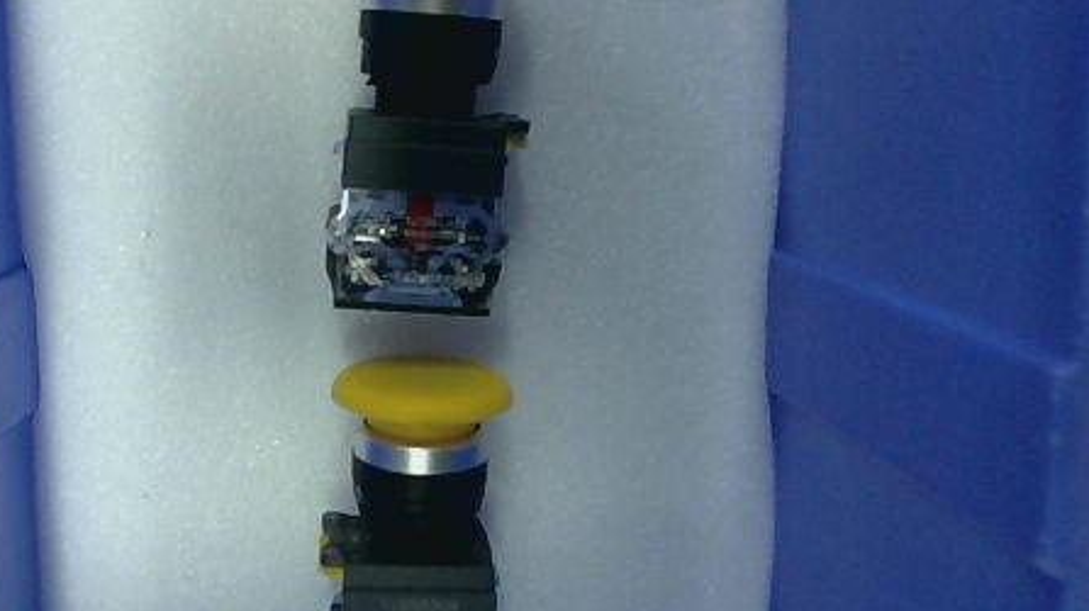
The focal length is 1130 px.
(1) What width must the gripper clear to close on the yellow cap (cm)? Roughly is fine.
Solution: Approx. 2 centimetres
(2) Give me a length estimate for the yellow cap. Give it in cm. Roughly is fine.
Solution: Approx. 4 centimetres
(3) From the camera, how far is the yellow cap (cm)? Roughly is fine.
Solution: Approx. 23 centimetres
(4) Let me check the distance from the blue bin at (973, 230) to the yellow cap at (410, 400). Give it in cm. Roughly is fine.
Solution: Approx. 11 centimetres
